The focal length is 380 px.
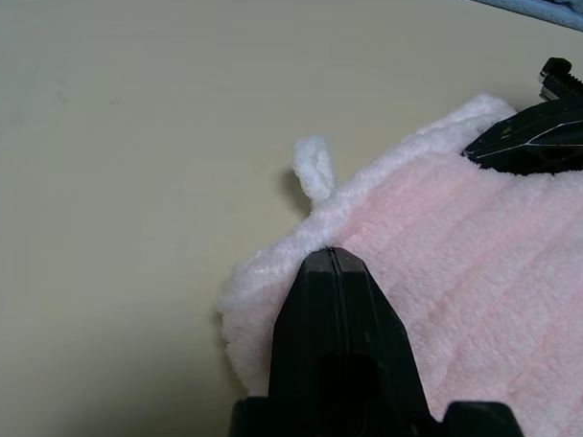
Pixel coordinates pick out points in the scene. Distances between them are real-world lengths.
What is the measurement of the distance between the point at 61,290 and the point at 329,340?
3.55 inches

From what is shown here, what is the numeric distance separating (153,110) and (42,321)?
0.119 m

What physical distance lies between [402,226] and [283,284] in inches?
2.29

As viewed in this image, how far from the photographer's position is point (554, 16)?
1.095 feet

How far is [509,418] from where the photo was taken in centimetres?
7.6

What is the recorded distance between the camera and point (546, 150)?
6.90 inches

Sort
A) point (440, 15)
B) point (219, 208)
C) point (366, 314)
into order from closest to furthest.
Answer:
point (366, 314), point (219, 208), point (440, 15)

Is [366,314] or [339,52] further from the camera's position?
[339,52]

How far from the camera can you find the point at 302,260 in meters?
0.146

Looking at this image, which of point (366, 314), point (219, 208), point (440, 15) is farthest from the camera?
point (440, 15)

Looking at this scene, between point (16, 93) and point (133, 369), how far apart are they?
0.175m

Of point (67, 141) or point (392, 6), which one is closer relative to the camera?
point (67, 141)

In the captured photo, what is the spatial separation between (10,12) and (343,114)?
248 millimetres

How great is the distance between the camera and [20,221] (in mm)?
143

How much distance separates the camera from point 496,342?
128mm

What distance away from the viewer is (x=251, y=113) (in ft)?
0.659

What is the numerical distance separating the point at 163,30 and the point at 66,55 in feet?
0.215

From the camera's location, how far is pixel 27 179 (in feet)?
0.520

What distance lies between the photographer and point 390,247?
155 millimetres

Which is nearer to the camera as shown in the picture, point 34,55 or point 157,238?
point 157,238

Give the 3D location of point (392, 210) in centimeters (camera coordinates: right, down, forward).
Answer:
(4.4, -0.3, 16.5)

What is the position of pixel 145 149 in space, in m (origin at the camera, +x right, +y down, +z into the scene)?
(-0.068, -0.032, 0.176)

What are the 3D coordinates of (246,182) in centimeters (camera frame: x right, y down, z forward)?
(-1.9, -1.5, 16.5)
